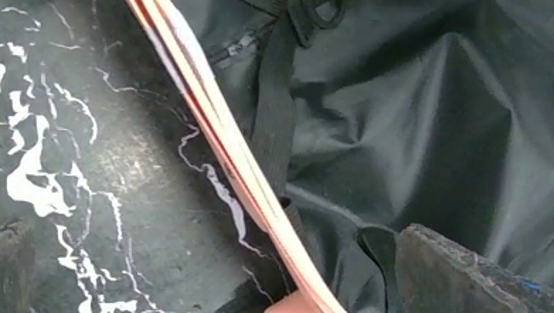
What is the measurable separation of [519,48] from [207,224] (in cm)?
20.7

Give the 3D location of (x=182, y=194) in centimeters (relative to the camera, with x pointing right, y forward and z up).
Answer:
(-5.6, 35.3, -2.2)

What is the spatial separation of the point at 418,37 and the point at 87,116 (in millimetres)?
200

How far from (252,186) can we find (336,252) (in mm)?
74

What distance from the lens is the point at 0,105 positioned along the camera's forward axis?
0.33 m

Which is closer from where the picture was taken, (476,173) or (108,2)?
(476,173)

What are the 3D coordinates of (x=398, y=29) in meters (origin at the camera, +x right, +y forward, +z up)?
(0.073, 0.382, 0.078)

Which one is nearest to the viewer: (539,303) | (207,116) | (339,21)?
(539,303)

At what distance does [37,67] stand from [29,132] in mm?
38

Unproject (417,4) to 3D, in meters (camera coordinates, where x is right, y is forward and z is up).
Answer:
(0.085, 0.386, 0.093)

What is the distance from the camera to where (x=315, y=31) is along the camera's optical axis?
0.37 m

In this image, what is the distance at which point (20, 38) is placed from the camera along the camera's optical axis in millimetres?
339

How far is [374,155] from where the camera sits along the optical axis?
347 mm

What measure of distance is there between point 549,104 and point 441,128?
6.0 centimetres

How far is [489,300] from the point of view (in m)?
0.10

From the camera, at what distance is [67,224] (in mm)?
336

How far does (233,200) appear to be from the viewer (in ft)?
1.18

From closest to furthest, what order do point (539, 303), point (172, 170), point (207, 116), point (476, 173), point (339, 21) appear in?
point (539, 303) < point (207, 116) < point (476, 173) < point (172, 170) < point (339, 21)

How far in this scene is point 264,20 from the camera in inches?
14.41

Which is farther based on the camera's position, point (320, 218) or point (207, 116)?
point (320, 218)

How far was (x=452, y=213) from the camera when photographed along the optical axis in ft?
1.08

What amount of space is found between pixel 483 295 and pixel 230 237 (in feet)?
0.86

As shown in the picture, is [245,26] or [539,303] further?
[245,26]
